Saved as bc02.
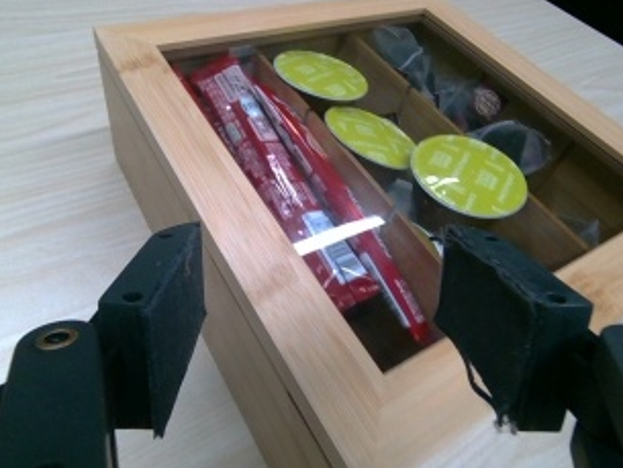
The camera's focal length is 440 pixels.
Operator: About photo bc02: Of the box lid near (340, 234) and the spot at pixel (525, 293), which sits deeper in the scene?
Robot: The box lid near (340, 234), it's more distant.
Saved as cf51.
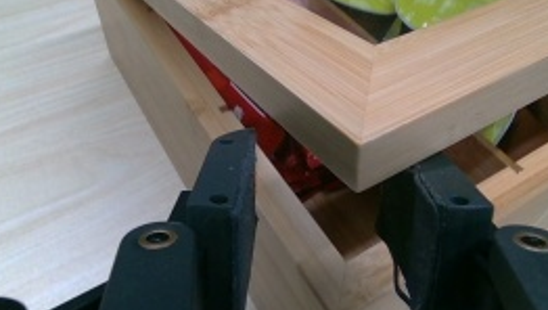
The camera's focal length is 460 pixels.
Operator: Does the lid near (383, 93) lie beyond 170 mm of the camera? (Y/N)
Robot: N
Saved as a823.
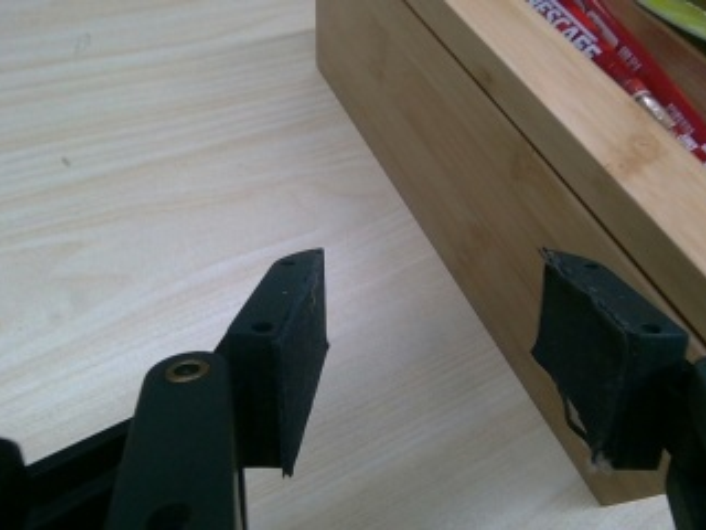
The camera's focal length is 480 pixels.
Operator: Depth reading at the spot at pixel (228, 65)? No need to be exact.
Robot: The depth is 246 mm.
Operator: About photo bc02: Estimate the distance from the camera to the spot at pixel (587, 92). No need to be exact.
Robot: About 453 mm.
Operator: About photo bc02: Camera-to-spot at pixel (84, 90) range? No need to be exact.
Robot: Around 309 mm.
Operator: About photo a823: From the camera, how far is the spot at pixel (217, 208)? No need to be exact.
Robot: Looks like 197 mm.
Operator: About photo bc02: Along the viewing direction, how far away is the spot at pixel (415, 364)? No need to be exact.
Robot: Estimated at 134 mm.
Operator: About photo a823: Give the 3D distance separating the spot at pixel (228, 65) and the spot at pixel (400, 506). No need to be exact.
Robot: Best guess: 216 mm.
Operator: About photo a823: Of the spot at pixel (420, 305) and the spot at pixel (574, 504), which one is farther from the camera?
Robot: The spot at pixel (420, 305) is more distant.
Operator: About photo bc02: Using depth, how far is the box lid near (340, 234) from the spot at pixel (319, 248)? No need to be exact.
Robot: Just about 11 mm.
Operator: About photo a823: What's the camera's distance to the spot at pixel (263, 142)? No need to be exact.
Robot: The spot at pixel (263, 142) sits about 218 mm away.
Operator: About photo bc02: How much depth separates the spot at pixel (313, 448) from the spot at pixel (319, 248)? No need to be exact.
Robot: 53 mm, approximately.
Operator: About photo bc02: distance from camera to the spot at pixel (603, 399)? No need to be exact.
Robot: It's roughly 65 mm from the lens.
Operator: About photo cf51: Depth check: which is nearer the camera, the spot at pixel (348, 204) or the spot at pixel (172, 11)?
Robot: It's the spot at pixel (172, 11).
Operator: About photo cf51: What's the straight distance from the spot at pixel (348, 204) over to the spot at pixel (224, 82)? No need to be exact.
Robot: approx 86 mm
